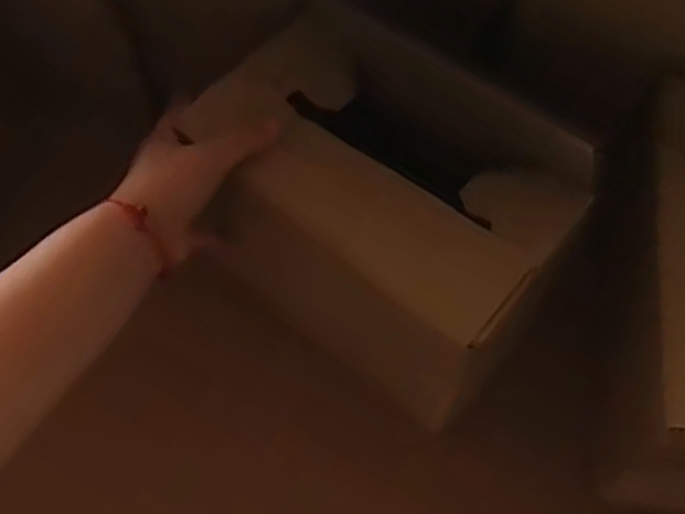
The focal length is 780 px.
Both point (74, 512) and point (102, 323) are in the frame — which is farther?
point (74, 512)

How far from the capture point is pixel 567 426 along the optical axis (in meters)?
0.55

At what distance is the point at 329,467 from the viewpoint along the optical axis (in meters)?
0.59

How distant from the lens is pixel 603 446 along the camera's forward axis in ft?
1.75

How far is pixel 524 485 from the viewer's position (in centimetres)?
55.5

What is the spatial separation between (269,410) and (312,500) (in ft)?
0.24

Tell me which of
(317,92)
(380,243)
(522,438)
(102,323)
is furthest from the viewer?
(522,438)

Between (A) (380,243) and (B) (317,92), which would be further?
(B) (317,92)

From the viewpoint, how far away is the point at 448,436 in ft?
1.91

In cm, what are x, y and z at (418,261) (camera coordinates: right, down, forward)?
(4.2, 0.3, 43.3)

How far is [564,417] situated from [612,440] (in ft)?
0.12

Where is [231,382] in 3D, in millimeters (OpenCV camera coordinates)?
(-85, 95, 593)

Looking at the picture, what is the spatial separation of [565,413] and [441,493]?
0.357 feet

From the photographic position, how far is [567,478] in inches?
21.41

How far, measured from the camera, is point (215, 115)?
47.0 centimetres

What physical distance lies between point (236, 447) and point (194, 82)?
27.1cm

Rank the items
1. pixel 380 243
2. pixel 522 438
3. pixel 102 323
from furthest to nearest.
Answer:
pixel 522 438
pixel 380 243
pixel 102 323

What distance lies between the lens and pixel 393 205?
46.0 centimetres

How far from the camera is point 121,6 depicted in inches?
19.80

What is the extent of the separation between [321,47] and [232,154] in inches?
3.96

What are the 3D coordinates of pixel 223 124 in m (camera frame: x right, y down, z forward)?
(-0.072, -0.080, 0.464)

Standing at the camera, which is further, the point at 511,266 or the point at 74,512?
the point at 74,512

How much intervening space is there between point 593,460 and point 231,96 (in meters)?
0.34
